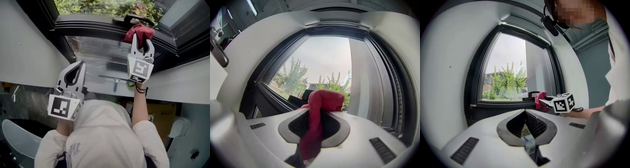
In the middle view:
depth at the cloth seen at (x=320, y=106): 0.097 meters
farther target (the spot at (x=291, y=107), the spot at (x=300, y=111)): the spot at (x=291, y=107)
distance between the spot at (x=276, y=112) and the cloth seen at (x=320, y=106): 0.134 meters
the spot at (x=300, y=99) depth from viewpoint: 0.164 meters
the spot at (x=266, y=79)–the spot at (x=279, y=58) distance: 0.181 meters
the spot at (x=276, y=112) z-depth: 0.124 meters
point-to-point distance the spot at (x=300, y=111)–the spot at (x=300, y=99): 0.081 meters
